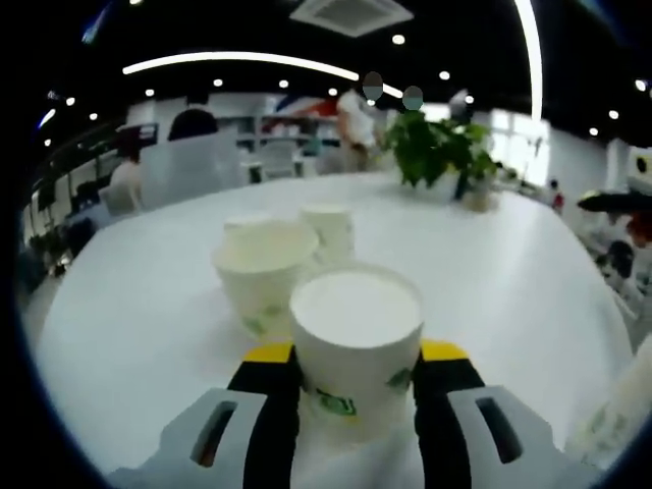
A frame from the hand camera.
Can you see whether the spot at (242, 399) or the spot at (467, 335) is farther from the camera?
the spot at (467, 335)
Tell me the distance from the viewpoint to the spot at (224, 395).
6.1 cm
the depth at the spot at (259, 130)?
422.4 cm
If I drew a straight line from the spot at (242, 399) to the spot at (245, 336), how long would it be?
10.8 cm
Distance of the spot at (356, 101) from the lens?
136.3 cm
